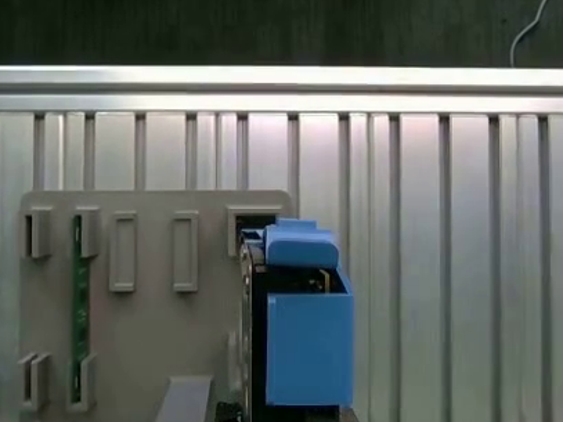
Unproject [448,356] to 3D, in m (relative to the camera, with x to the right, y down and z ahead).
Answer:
(0.130, 0.113, 0.436)

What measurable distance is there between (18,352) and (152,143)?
0.19m

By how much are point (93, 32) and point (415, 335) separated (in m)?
1.07

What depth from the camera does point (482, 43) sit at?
127.9 centimetres

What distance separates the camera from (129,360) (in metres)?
0.41

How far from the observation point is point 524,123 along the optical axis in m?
0.44

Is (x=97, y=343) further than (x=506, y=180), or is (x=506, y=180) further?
(x=506, y=180)

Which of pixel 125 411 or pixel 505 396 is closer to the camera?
pixel 125 411

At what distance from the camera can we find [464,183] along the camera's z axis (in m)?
0.43

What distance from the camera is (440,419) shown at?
0.44 m

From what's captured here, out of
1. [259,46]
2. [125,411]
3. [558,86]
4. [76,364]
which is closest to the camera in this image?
[76,364]

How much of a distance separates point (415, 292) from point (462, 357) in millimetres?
63

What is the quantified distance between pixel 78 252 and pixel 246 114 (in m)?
0.16

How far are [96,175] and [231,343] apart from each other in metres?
0.17

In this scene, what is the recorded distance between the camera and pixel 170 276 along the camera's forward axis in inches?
16.12

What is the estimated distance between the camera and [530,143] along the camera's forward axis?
0.44 meters

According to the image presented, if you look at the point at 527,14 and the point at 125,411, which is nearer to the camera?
the point at 125,411

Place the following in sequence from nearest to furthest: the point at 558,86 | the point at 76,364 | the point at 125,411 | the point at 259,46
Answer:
the point at 76,364 → the point at 125,411 → the point at 558,86 → the point at 259,46

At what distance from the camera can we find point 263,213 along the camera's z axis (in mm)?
406

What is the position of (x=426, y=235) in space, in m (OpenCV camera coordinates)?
(0.113, 0.019, 0.434)

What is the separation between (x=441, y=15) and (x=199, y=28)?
561 millimetres

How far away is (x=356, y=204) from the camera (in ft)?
1.41

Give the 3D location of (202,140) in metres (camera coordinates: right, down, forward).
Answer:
(-0.061, -0.055, 0.420)
